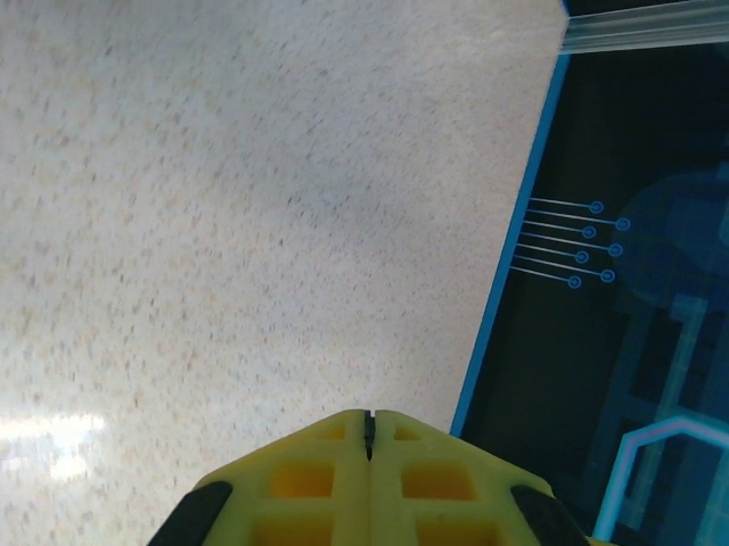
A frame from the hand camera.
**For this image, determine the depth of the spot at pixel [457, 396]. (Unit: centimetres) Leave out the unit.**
63.1

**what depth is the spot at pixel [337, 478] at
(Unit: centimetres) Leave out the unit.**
6.8

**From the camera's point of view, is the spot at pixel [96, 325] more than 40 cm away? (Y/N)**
N

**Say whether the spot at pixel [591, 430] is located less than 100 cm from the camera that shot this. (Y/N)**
Y

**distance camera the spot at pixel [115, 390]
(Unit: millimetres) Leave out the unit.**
262

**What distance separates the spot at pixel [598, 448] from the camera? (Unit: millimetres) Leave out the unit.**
582

